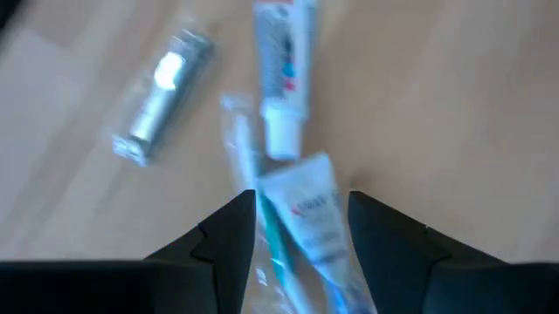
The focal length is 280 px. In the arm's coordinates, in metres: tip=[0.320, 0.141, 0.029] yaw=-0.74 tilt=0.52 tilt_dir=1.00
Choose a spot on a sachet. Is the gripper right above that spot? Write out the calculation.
Sachet: at (307, 214)
Spot straight below the gripper: (305, 203)
Error right in the picture ~ 0.001 m
Error up in the picture ~ -0.004 m
Picture right, in the arm's axes = (cos(yaw), sin(yaw)) = (cos(-0.74), sin(-0.74)) = (0.738, -0.674)
Picture up, in the arm's axes = (-sin(yaw), cos(yaw)) = (0.674, 0.738)
Move = error right * picture right + error up * picture up = 0.001 * (0.738, -0.674) + (-0.004) * (0.674, 0.738) = (-0.002, -0.004) m
New position = tip + move = (0.320, 0.141) + (-0.002, -0.004) = (0.318, 0.137) m
Distance to move = sqrt((-0.002)**2 + (-0.004)**2) = 0.004 m
Lined up (within 0.02 m)? 0.004 < 0.02, so yes
